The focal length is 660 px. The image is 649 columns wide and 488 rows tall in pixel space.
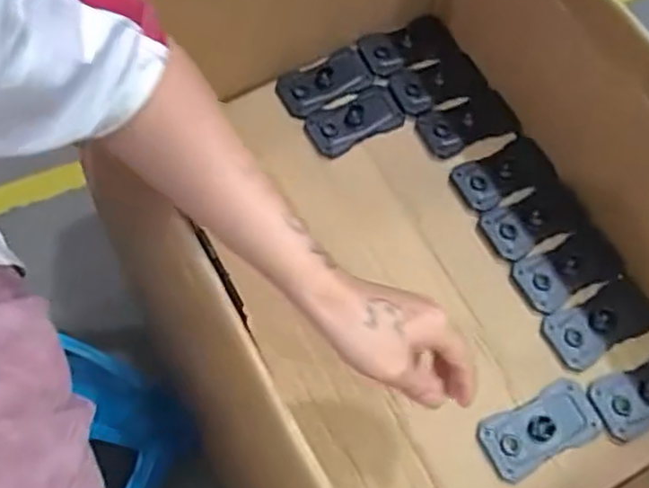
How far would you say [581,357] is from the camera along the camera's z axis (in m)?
0.65

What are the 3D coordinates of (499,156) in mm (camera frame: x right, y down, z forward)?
(194, -96, 734)

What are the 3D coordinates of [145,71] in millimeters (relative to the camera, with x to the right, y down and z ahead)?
(-101, -97, 375)

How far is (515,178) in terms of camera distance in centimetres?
72.5

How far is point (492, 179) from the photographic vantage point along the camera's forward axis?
72.4 cm

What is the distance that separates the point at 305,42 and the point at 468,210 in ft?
0.90

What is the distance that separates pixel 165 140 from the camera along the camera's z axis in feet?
1.34

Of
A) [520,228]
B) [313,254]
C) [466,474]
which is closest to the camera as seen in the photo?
[313,254]

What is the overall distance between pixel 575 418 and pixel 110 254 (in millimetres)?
830

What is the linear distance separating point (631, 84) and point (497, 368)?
0.29 metres

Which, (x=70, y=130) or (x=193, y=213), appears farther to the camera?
(x=193, y=213)

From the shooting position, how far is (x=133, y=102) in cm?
38.1

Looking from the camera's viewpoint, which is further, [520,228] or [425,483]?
[520,228]

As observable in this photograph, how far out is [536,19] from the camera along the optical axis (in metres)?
0.66

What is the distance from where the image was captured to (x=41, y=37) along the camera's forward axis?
31.7 centimetres

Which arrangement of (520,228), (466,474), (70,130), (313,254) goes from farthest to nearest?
(520,228)
(466,474)
(313,254)
(70,130)

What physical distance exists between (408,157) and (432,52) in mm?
145

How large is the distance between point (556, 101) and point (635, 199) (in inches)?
5.11

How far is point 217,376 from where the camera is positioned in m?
0.47

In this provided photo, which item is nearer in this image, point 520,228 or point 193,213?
point 193,213

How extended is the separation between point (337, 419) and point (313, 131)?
32.0 cm

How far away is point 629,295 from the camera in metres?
0.68

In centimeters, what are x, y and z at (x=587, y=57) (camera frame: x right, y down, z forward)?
(24.7, -17.5, 62.3)
